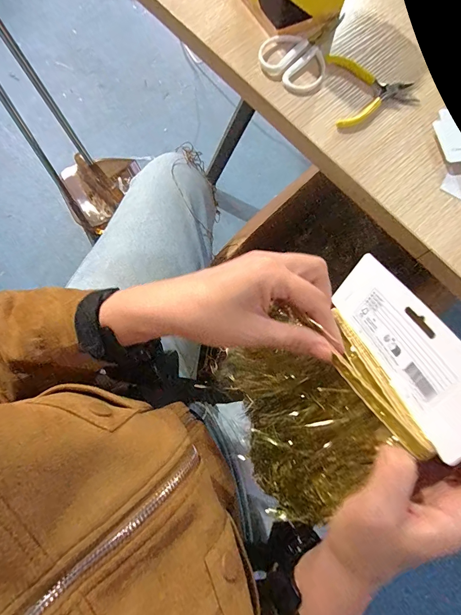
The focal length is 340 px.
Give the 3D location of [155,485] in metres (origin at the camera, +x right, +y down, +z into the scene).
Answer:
(-0.047, 0.110, 0.209)

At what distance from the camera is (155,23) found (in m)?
1.278

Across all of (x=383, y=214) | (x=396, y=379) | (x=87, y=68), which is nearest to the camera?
(x=396, y=379)

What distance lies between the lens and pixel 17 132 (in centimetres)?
119.5

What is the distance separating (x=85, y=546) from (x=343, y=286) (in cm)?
26.8

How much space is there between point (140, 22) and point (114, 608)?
5.699ft

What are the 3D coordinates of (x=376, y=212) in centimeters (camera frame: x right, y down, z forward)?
(16.1, -10.5, 37.2)

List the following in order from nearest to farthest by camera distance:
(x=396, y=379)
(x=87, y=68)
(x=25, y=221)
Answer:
(x=396, y=379) → (x=25, y=221) → (x=87, y=68)

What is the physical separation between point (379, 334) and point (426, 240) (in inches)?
6.00

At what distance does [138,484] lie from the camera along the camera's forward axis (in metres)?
0.203

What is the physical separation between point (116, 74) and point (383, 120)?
4.223 ft

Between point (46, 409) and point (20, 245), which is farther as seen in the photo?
point (20, 245)

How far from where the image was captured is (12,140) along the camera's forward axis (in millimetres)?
1187

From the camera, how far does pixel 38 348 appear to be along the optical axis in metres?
0.280

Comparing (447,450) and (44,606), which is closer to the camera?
(44,606)

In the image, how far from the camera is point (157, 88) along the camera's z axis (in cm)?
127.3

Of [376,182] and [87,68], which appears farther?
[87,68]

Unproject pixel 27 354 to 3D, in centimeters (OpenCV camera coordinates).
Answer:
(-16.8, 3.9, 28.0)

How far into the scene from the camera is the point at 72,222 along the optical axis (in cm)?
109.6

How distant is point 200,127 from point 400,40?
0.939m

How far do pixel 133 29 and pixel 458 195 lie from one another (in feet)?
4.903

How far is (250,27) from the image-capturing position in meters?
0.414

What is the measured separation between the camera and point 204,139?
1.252 m
